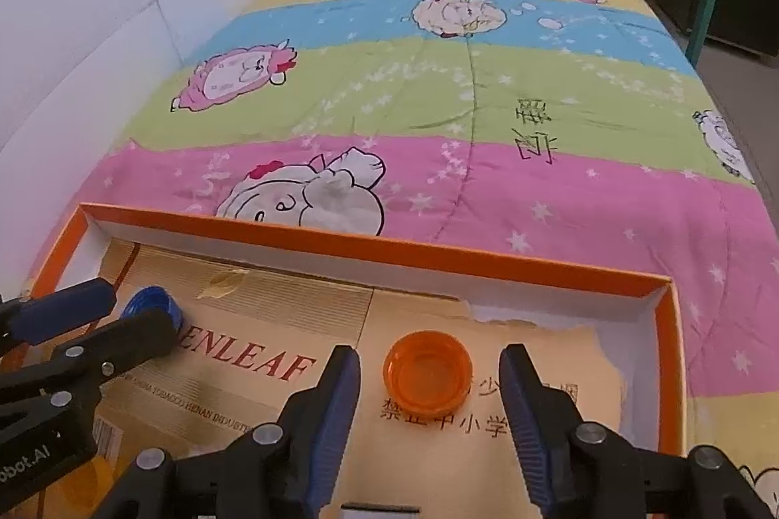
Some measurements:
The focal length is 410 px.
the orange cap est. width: 3 centimetres.
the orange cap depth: 14 centimetres.
